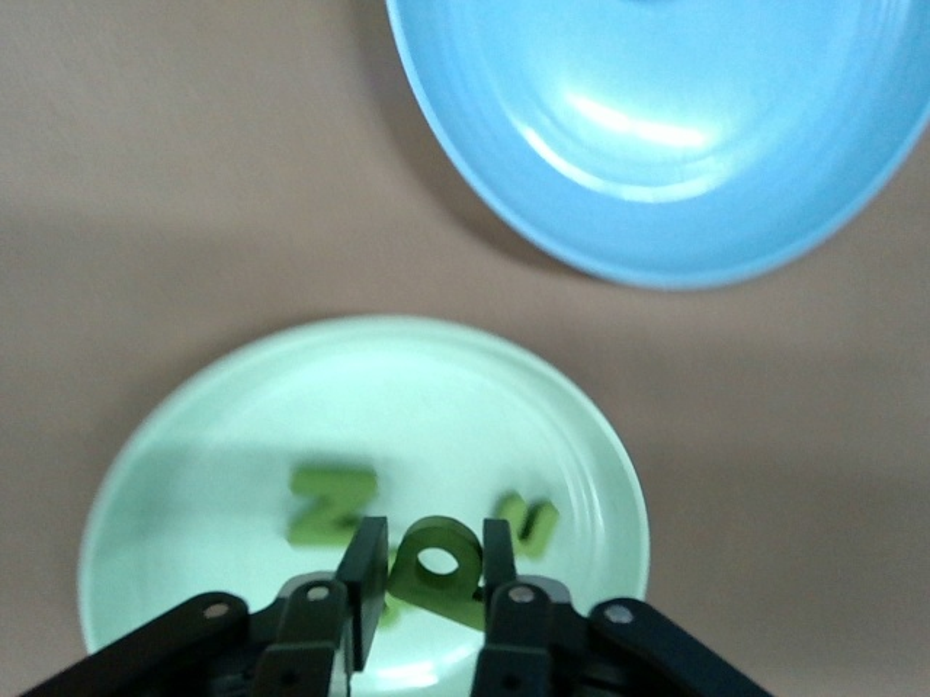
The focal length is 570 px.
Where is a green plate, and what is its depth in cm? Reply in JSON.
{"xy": [459, 421], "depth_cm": 20.9}
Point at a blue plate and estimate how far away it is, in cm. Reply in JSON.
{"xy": [673, 144], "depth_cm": 20.2}
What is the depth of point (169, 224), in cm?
18.1
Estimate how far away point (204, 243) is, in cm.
18.4
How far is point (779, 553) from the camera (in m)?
0.257
